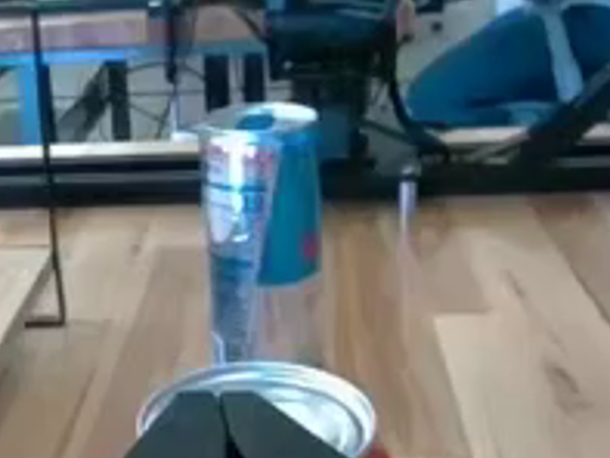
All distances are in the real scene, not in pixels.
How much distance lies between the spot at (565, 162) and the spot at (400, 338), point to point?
29.3 cm
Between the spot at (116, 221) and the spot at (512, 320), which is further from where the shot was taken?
The spot at (116, 221)
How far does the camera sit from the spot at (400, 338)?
54.3 cm
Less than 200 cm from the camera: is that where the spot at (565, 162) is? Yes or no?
Yes
